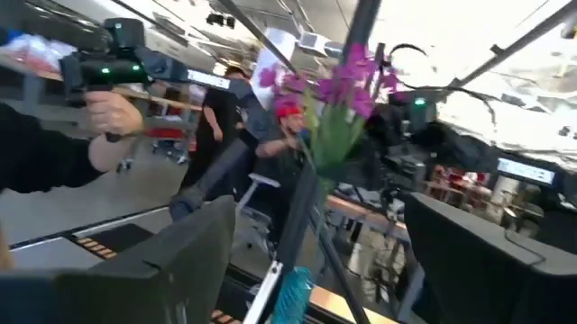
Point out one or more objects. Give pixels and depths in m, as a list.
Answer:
- teal vase [290,292]: 0.512 m

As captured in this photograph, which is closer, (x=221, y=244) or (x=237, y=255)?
(x=221, y=244)

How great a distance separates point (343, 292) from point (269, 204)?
6.485 feet

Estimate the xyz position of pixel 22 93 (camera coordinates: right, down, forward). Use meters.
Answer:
(-2.425, -0.610, 2.644)

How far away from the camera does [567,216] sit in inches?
19.11

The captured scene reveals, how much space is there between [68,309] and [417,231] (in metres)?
0.09

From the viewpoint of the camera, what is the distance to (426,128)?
0.44 meters

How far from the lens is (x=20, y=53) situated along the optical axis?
2.54 m

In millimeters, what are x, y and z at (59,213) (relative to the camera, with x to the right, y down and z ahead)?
(-1868, 444, 2374)

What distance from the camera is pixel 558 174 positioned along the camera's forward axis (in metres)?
0.47

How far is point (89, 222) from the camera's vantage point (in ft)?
7.81

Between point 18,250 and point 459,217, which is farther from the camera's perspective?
point 18,250

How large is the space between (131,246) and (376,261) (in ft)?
6.88

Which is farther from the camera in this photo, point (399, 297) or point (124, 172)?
point (124, 172)

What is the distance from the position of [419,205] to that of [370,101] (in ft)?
1.04

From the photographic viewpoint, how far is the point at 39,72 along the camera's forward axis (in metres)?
2.60

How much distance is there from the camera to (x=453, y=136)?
436mm

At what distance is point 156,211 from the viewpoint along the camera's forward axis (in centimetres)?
299.4
